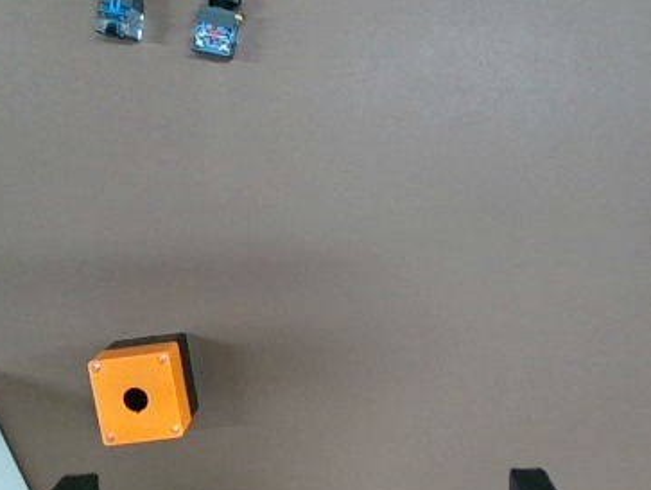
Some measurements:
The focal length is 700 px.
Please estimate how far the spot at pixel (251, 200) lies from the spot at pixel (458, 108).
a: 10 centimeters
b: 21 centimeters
b
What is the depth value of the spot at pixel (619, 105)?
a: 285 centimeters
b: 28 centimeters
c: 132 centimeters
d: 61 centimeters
d
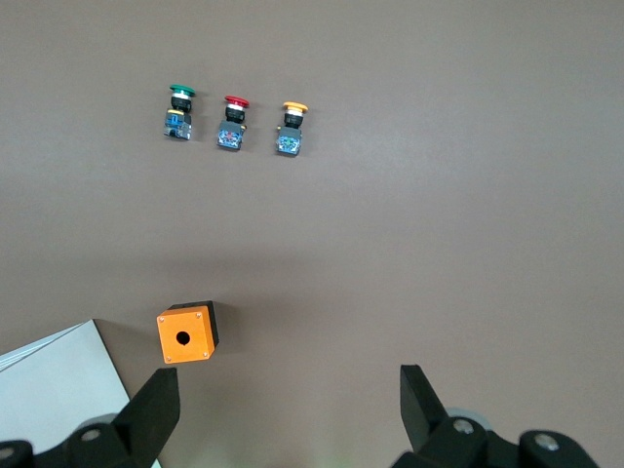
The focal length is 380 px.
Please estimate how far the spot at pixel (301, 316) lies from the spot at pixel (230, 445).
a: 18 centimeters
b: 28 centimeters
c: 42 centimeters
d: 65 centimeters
b
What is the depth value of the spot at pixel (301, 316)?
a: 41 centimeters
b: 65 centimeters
b
